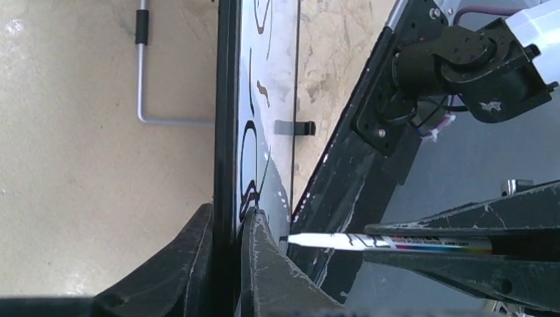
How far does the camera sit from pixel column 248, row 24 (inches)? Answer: 4.8
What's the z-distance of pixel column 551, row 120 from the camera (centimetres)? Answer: 74.5
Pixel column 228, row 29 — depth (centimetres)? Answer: 10.9
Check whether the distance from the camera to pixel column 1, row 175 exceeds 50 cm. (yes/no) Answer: No.
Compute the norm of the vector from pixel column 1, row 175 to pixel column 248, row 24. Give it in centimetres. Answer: 24.9
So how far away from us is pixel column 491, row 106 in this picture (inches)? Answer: 16.3
